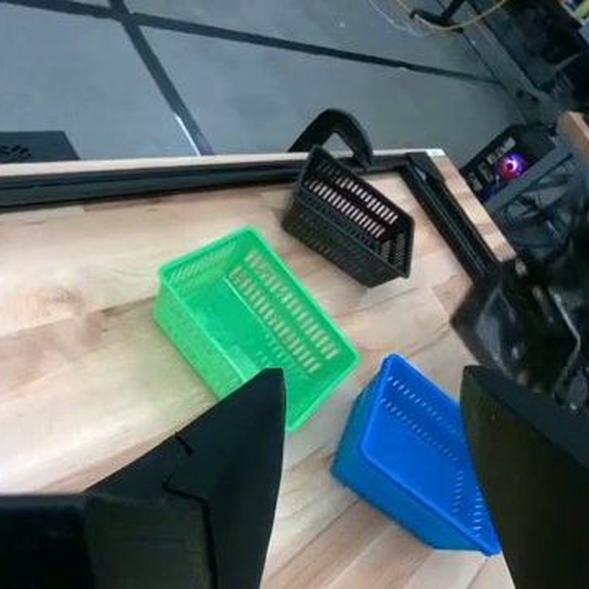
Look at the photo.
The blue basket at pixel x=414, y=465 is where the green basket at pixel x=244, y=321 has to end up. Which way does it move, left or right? Right.
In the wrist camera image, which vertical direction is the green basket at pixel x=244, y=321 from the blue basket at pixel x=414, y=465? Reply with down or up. Up.
